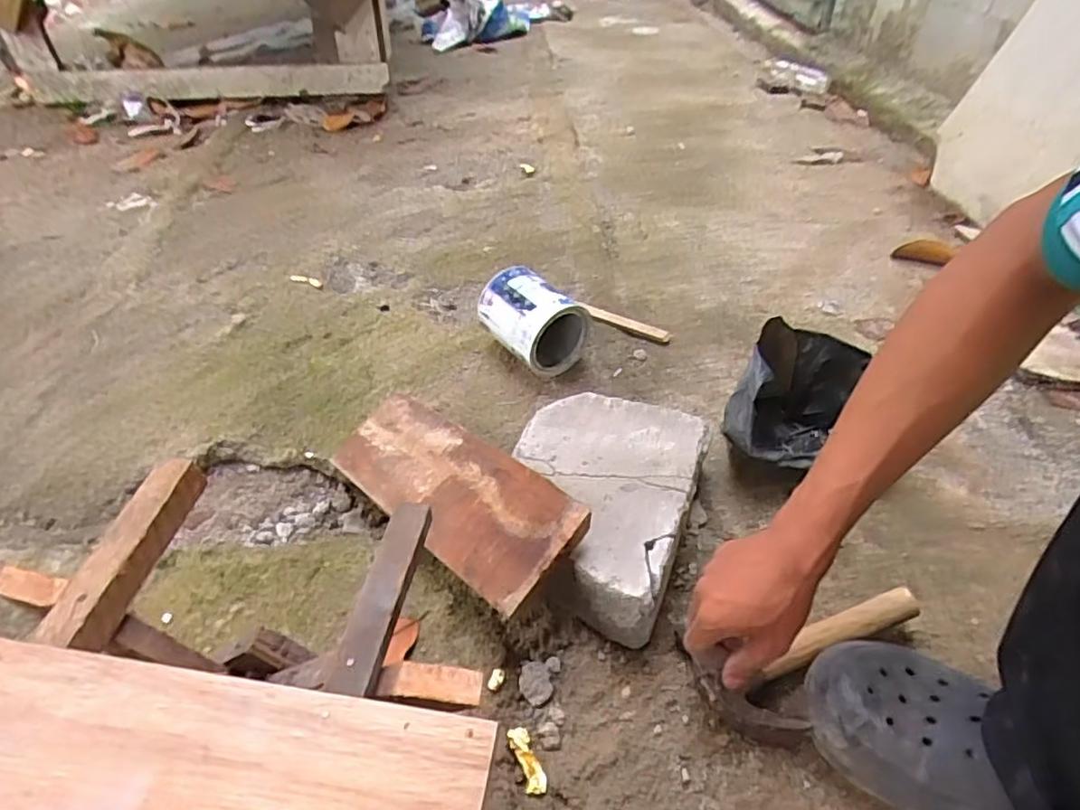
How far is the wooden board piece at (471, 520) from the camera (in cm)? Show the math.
Endpoints: (373, 412), (549, 569)
True size: about 24.8 cm
Size in the image = sqrt((549 - 373)^2 + (569 - 412)^2) = 236 px
Focal length: about 640 px
Depth = focal length * true size / size in the image = 640 * 24.8 / 236 = 67.3 cm
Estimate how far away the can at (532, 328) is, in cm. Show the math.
Endpoints: (484, 287), (581, 355)
True size: about 16.9 cm
Size in the image = sqrt((581 - 484)^2 + (355 - 287)^2) = 118 px
Depth = focal length * true size / size in the image = 640 * 16.9 / 118 = 91.7 cm
